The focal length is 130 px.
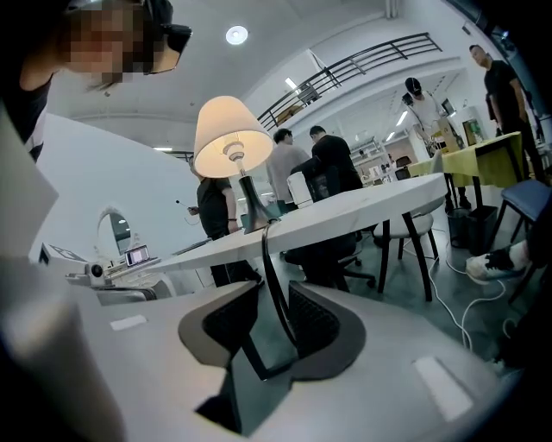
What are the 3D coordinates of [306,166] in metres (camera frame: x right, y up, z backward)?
(0.316, 0.481, -1.143)

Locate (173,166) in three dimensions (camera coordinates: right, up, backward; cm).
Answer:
(-166.5, 88.3, -183.1)

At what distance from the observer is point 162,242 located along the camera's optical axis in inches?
59.61

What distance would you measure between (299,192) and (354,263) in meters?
1.03

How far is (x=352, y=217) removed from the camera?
0.09 m

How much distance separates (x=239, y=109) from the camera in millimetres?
252

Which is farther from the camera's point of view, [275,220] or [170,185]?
[170,185]

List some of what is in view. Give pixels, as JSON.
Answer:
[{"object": "dark cord", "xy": [266, 254]}]

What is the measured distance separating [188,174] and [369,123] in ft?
16.08

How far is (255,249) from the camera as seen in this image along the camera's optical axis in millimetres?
124

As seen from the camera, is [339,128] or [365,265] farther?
[339,128]

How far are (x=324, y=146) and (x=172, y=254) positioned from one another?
2277 millimetres

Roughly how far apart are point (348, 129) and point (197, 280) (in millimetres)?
4811

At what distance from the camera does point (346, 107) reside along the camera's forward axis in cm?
205.0

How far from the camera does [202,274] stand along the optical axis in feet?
4.52

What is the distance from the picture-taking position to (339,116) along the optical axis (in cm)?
235.8

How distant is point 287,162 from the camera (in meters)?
1.26

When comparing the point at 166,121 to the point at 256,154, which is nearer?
the point at 256,154
